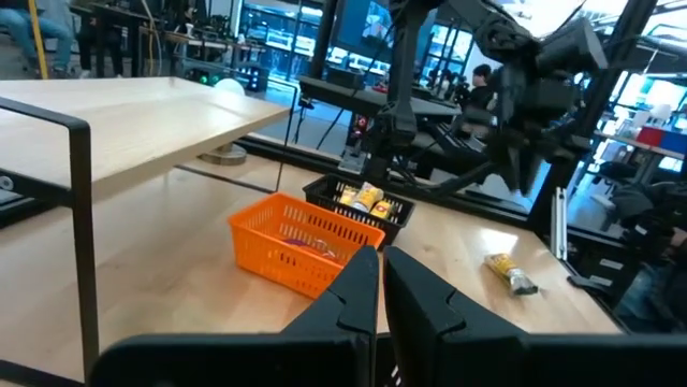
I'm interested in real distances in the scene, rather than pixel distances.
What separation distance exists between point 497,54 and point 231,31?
3.900 metres

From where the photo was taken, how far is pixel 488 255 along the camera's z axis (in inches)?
21.83

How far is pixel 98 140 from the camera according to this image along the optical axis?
0.779 ft

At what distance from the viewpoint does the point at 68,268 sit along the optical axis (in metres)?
0.327

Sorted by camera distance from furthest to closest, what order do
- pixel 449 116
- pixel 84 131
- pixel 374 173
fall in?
1. pixel 449 116
2. pixel 374 173
3. pixel 84 131

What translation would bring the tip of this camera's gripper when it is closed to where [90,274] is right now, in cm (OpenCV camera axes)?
(-15.4, 2.4, 8.3)

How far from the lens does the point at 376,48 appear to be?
1.222 meters

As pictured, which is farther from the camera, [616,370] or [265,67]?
[265,67]

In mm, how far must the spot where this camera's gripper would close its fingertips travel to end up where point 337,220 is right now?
334

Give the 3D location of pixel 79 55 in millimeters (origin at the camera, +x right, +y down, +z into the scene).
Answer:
(-2645, -1405, 3411)

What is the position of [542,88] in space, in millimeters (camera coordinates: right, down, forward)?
(256, -141, 450)

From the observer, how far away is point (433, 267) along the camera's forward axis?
19.58 inches

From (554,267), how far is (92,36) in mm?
4258

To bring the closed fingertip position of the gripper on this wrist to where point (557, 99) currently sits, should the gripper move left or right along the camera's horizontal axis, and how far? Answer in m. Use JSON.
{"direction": "right", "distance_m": 0.255}

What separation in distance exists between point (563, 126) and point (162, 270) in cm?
73.4

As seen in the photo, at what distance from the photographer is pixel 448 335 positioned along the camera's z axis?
0.189ft

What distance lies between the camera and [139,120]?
0.986ft

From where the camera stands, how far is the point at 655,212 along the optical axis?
722mm

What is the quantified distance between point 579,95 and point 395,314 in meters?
0.473

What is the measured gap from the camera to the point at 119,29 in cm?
337.5

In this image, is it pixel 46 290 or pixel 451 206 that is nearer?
pixel 46 290

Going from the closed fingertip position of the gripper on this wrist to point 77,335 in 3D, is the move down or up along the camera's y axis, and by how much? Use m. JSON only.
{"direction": "down", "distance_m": 0.089}

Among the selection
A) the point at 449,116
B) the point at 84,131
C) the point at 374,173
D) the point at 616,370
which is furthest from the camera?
the point at 449,116

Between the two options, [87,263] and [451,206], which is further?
[451,206]

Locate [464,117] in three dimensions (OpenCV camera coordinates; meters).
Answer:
(0.156, -0.105, 0.458)

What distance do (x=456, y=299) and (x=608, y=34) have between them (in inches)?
32.09

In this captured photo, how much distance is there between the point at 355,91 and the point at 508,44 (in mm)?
732
